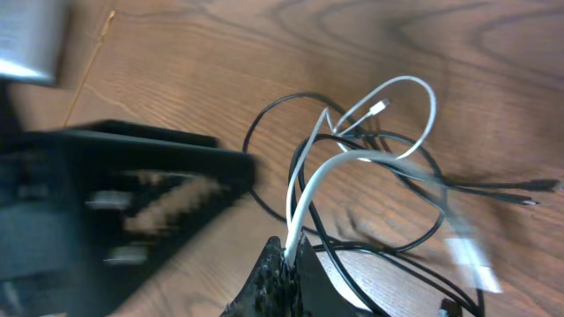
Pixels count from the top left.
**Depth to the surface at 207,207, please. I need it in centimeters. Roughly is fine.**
12 centimeters.

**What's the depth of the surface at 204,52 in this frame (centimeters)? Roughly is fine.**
52 centimeters.

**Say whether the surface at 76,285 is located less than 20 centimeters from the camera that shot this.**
Yep.

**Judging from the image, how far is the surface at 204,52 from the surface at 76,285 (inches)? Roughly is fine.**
20 inches.

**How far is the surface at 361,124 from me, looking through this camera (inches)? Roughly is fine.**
14 inches.

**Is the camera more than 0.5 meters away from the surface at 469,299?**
Nope.

